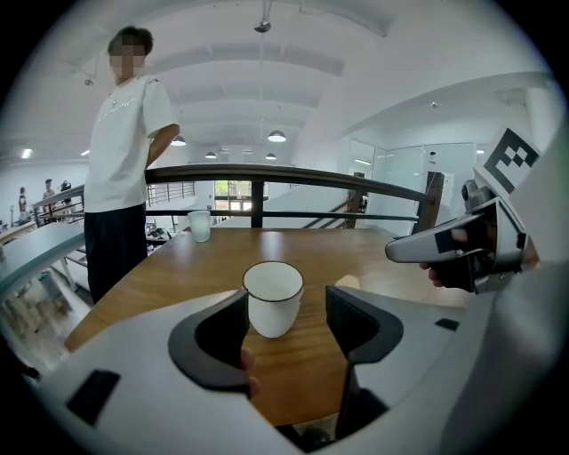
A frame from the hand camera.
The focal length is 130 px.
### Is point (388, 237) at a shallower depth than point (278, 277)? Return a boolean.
false

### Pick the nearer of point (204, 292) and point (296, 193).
point (204, 292)

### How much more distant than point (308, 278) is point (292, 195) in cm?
168.5 cm

